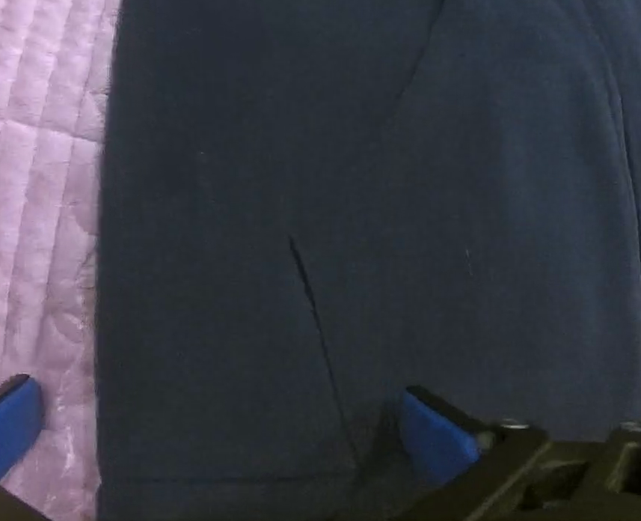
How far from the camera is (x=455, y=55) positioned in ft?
0.70

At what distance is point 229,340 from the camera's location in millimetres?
147

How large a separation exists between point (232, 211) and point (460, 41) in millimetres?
132

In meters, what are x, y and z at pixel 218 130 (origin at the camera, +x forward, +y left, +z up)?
(0.157, 0.029, 0.038)

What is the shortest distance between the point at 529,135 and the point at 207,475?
0.594 feet

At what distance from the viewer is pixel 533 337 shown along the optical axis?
196 mm

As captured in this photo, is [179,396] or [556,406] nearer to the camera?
[179,396]

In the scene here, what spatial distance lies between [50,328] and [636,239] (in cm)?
25.8

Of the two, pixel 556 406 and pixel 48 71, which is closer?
pixel 48 71

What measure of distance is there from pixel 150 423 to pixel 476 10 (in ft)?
0.71

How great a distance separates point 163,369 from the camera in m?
0.14

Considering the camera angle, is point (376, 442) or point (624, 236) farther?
point (624, 236)

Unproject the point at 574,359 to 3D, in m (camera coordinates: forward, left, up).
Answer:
(0.206, -0.103, -0.039)

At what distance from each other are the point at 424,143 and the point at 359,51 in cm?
4.0

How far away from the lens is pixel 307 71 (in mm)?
177

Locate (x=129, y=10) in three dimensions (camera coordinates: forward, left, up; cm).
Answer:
(15.6, 5.8, 7.9)

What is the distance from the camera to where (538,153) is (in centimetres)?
22.2

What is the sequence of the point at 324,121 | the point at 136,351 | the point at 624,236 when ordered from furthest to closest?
the point at 624,236
the point at 324,121
the point at 136,351

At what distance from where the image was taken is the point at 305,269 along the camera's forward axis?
159 mm

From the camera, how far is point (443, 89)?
20.4 cm

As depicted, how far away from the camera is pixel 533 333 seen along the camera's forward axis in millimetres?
197

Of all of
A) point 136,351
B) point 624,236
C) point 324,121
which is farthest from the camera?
point 624,236

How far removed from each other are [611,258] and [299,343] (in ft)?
0.53
